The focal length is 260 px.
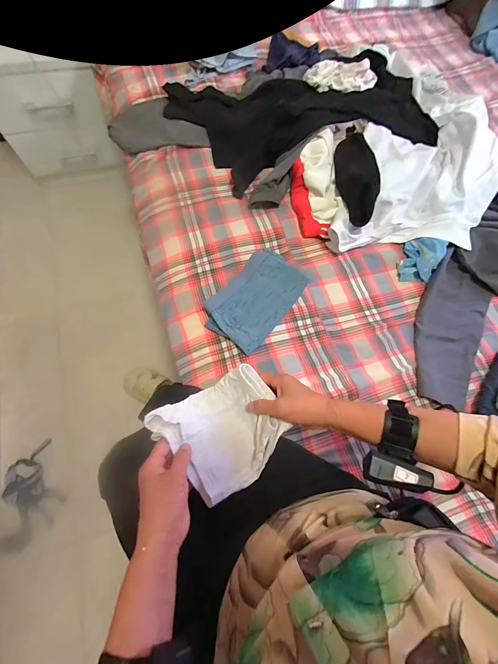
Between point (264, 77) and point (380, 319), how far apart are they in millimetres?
801

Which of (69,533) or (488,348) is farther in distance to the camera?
(69,533)

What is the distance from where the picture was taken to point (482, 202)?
0.65m

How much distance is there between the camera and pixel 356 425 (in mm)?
332

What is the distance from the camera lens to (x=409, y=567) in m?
0.20

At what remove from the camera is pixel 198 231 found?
64.1cm

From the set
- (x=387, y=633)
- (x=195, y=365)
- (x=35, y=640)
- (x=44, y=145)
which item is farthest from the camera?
(x=44, y=145)

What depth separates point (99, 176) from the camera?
3.894ft

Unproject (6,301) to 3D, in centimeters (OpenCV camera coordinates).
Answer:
(-93.2, -11.7, 101.4)

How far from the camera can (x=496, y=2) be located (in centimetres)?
97.0

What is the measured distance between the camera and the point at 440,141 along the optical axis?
74.2cm

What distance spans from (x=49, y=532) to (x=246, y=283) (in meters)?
1.00

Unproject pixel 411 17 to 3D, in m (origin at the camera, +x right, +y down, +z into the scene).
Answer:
(0.642, -1.240, 1.042)

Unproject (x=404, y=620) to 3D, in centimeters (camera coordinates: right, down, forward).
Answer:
(10.3, 19.1, 17.5)

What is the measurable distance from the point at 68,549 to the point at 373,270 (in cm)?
119.0

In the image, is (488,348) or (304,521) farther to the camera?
(488,348)

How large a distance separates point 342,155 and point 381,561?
2.566 feet

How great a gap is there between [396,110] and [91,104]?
42.84 inches

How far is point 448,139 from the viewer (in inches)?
28.66

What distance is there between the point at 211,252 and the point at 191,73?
65.0 cm

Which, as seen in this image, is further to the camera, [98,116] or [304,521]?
[98,116]

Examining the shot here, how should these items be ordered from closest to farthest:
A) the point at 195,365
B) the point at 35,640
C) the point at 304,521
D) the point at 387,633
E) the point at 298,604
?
the point at 387,633 → the point at 298,604 → the point at 304,521 → the point at 195,365 → the point at 35,640

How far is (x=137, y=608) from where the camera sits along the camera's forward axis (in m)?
0.25
